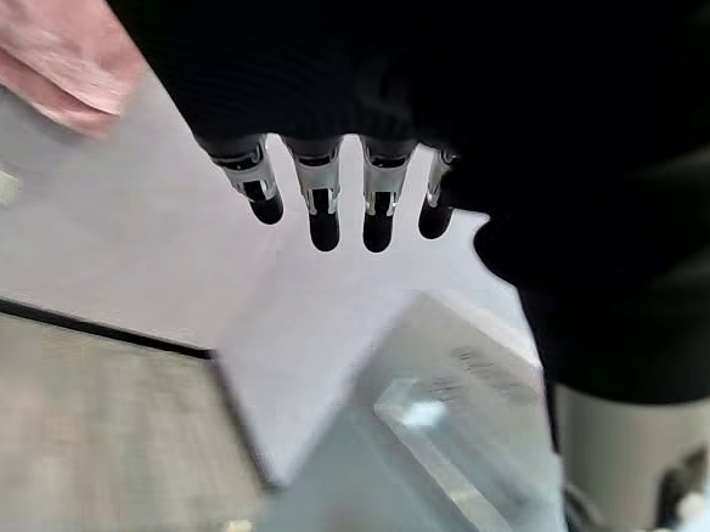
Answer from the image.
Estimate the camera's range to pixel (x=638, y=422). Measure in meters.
Roughly 0.071 meters.
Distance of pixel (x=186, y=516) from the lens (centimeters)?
Roughly 83.0 centimeters from the viewpoint.
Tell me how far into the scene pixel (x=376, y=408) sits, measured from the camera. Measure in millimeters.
Around 301 millimeters.
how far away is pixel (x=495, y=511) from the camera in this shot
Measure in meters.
Approximately 0.223 meters.
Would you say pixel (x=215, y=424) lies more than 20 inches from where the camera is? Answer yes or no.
yes
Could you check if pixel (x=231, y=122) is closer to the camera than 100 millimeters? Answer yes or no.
yes
